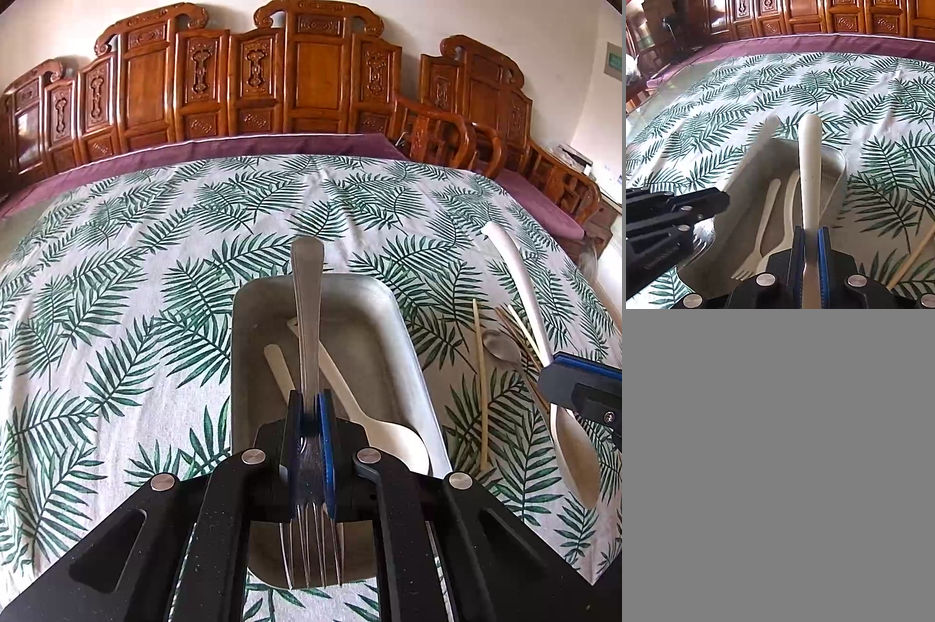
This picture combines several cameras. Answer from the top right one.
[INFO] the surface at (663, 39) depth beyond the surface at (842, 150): 122 centimeters
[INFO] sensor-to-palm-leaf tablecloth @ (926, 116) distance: 34 centimeters
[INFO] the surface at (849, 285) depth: 7 centimeters
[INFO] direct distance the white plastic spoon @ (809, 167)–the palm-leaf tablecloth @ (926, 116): 33 centimeters
